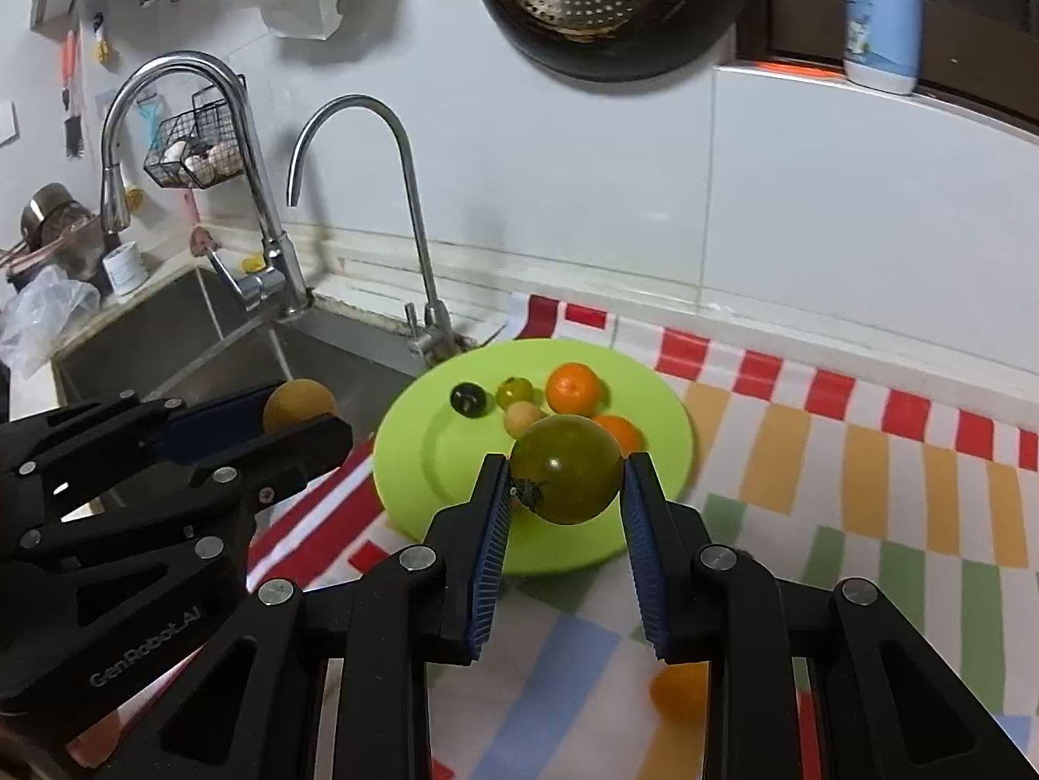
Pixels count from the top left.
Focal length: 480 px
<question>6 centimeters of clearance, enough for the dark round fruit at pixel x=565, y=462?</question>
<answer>Yes</answer>
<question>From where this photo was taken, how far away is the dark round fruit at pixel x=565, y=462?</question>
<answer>10.9 centimeters</answer>
